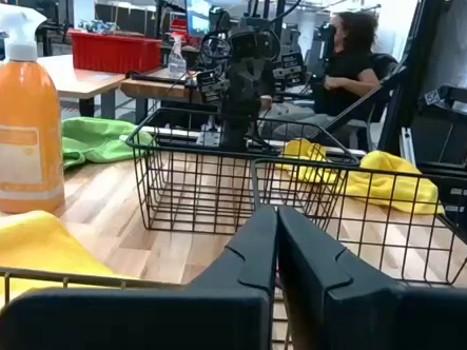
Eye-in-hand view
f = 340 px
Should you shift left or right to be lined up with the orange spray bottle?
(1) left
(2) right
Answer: 1
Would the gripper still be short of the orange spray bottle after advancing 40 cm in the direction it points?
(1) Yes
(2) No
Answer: 2
